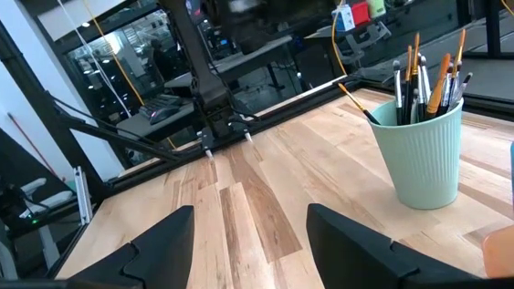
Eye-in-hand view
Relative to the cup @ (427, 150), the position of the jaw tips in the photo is lower.
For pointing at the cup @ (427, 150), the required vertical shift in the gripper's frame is down.
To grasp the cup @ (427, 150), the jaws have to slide right.
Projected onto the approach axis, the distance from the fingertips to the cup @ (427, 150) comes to 6.6 in.
